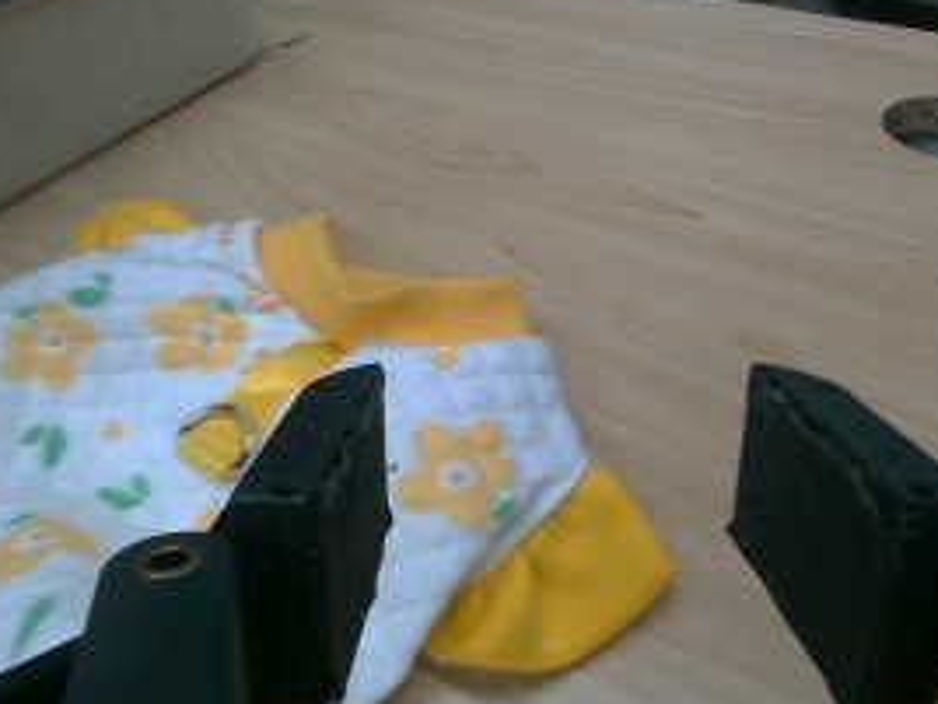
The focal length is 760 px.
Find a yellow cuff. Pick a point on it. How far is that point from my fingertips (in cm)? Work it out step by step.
Where the fingertips would meet: at (559, 418), depth ≈ 11.2 cm
Yellow cuff: at (558, 597), depth ≈ 17.9 cm
Forward = object depth − fingertip depth = 17.9 − 11.2 = 6.7 cm
Right of the fingertips ≈ 0.5 cm
Down from the fingertips ≈ 4.6 cm
Distance = √(forward² + right² + down²) = √(6.7² + 0.5² + 4.6²) = 8.1 cm
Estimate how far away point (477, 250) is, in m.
0.283
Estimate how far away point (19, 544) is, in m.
0.174
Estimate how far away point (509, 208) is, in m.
0.300
